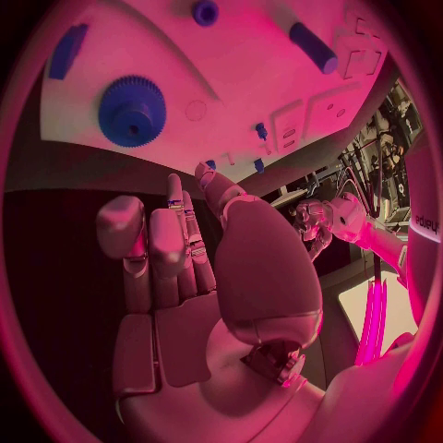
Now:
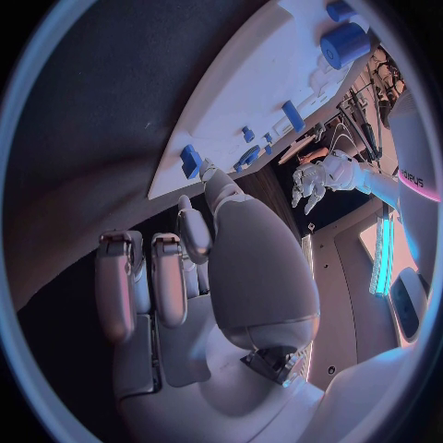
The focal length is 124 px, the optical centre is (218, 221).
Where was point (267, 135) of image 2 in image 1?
[260, 125]
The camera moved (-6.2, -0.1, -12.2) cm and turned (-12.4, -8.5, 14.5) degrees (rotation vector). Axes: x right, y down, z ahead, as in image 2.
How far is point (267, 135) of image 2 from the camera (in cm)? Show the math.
Same point in image 1: (260, 125)
Lens distortion: too large to triangulate
Depth ≈ 23.8 cm
